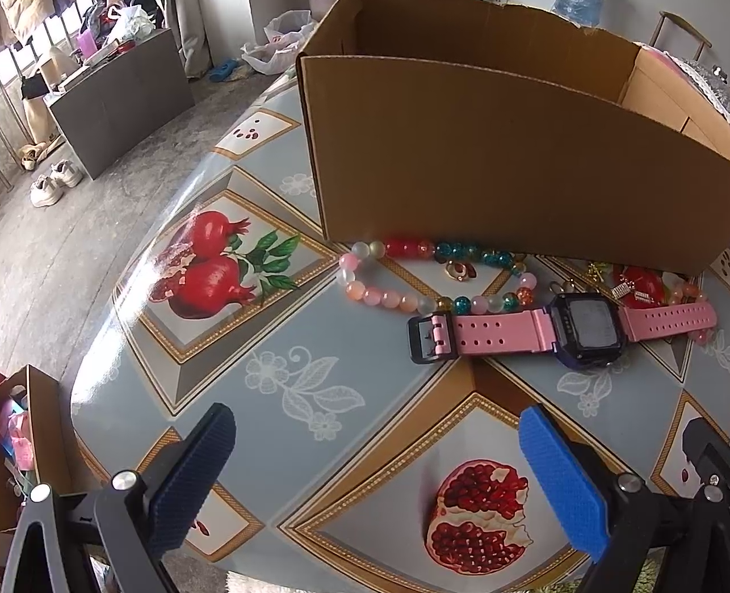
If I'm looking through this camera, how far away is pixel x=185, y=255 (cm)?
20.5 cm.
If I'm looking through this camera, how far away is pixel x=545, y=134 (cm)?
12.2 cm.
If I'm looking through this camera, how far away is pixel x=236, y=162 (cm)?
25.0 cm.
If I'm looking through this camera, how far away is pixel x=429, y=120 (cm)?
12.7 cm.
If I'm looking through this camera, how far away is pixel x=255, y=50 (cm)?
123.4 cm.
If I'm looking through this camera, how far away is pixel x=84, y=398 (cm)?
16.0 cm.
